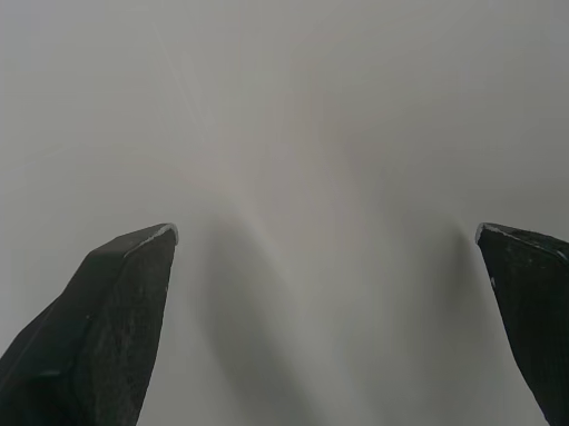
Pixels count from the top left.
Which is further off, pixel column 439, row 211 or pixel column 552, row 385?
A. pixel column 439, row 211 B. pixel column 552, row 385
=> A
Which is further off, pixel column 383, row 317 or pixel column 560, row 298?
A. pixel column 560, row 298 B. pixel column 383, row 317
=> B
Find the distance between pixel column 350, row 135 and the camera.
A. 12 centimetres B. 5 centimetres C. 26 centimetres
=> A
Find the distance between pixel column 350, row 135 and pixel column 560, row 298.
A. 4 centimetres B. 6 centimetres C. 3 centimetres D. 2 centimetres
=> B
